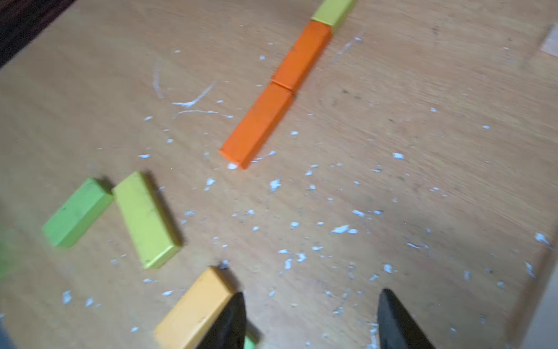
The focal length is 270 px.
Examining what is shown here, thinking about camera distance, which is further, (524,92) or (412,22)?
(412,22)

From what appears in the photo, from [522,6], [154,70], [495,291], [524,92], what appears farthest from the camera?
[154,70]

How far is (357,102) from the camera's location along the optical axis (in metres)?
0.269

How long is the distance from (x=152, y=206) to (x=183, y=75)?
0.513ft

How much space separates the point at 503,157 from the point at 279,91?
8.43 inches

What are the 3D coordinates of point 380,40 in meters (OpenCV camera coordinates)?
(0.116, -0.141, 0.287)

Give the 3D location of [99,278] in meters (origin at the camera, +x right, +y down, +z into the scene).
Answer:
(-0.165, 0.088, 0.279)

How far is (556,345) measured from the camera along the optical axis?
0.542 ft

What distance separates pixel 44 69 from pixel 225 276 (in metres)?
0.393

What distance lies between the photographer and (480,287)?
19.5cm

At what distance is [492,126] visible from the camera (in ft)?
0.746

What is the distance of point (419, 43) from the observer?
27.3cm

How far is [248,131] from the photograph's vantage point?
0.274m

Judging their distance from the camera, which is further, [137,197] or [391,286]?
[137,197]

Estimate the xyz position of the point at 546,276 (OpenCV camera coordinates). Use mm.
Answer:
(188, 67, 180)

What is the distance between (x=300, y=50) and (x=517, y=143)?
0.224m

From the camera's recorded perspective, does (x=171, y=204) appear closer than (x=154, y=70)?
Yes

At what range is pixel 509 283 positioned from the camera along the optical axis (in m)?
0.191

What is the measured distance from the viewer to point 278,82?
0.285m

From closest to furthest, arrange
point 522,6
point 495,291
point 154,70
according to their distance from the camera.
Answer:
point 495,291 < point 522,6 < point 154,70

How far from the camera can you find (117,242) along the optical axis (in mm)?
287

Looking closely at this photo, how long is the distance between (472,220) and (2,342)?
0.422 m

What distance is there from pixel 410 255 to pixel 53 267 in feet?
1.098
